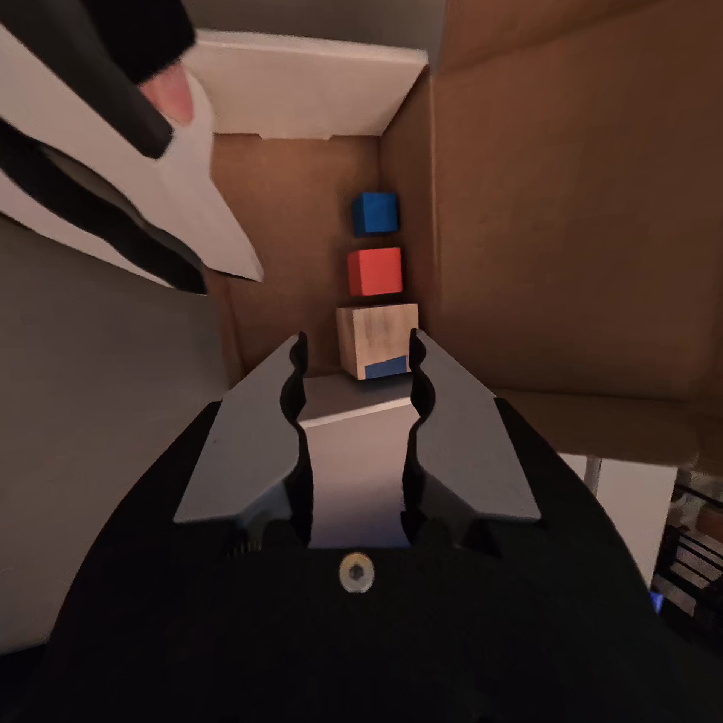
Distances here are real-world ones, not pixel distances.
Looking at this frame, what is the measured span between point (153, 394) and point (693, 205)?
0.256 m

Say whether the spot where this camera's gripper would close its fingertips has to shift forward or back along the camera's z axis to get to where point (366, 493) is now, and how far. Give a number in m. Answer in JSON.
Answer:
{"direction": "forward", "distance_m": 0.085}

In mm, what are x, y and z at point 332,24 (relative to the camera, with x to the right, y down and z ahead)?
(-15, -179, 161)

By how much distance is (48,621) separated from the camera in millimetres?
180

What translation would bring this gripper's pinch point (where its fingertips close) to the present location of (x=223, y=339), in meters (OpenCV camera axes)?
(-0.070, 0.002, 0.004)

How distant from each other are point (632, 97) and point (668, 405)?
11.7 cm

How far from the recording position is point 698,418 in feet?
0.368

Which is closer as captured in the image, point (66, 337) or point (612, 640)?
point (612, 640)

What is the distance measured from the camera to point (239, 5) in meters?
0.146

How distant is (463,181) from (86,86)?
0.134 m

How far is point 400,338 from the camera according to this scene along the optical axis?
0.170 m

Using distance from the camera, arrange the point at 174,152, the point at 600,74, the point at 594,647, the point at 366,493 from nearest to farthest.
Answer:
the point at 594,647
the point at 174,152
the point at 600,74
the point at 366,493

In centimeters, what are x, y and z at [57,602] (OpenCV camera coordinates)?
(-18.0, 14.2, 17.9)

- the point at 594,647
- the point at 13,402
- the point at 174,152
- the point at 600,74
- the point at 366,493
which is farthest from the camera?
the point at 366,493

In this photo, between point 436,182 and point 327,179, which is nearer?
point 436,182

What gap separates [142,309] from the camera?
0.161m

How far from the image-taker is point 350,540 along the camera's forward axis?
0.243 m

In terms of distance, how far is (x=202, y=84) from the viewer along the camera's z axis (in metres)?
0.120

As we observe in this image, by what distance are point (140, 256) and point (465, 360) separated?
0.156 meters

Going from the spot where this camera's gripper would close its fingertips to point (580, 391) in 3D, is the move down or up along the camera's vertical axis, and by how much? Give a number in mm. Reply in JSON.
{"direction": "down", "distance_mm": 27}

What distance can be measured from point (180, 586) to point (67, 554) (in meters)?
0.204

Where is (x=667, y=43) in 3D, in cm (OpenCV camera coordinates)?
(10.4, -10.9, 10.4)

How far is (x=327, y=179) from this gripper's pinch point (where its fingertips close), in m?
0.096

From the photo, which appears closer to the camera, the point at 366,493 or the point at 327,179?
the point at 327,179

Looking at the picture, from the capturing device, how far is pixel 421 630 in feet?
0.144

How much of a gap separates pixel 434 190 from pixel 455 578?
15.4cm

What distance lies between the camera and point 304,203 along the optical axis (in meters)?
0.174
